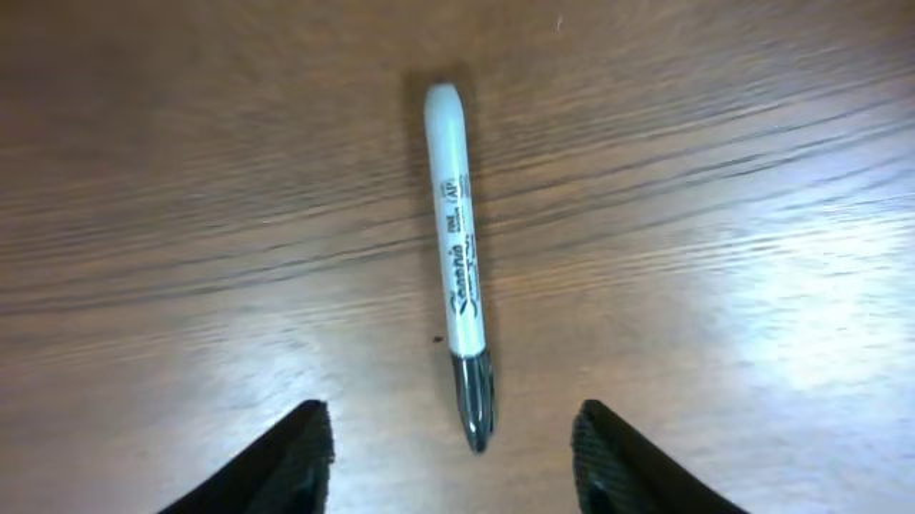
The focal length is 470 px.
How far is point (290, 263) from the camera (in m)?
0.156
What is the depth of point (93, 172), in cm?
14.5
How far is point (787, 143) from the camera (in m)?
0.134
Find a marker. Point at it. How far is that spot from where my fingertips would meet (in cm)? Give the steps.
Where the fingertips would meet: at (454, 422), depth ≈ 9.5 cm
Marker: at (458, 257), depth ≈ 14.2 cm
Ahead = object depth - fingertip depth = 14.2 - 9.5 = 4.7 cm
Right of the fingertips ≈ 0.1 cm
Down from the fingertips ≈ -3.4 cm
Total distance = √(ahead² + right² + down²) = √(4.7² + 0.1² + (-3.4)²) = 5.8 cm
